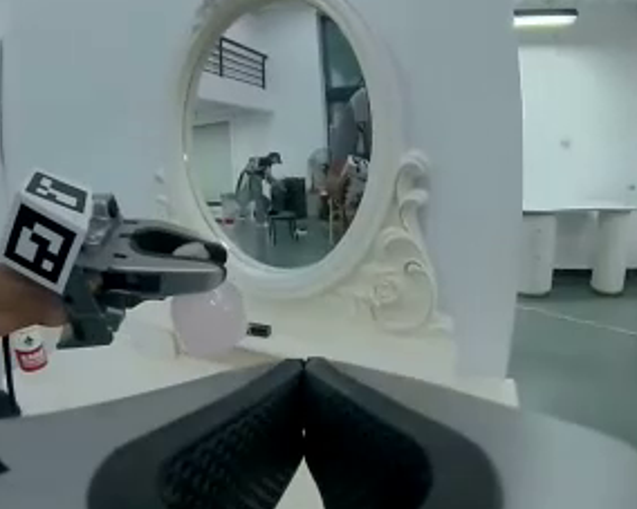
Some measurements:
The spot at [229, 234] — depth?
748 millimeters

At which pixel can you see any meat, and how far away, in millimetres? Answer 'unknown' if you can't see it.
unknown

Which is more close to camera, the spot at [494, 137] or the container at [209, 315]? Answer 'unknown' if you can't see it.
The container at [209, 315]

